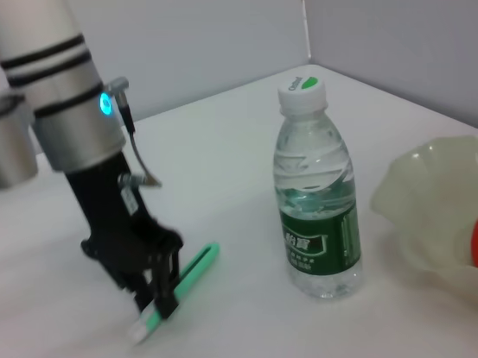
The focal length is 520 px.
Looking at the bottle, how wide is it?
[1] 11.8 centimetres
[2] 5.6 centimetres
2
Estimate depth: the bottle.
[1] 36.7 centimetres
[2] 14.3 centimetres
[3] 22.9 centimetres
1
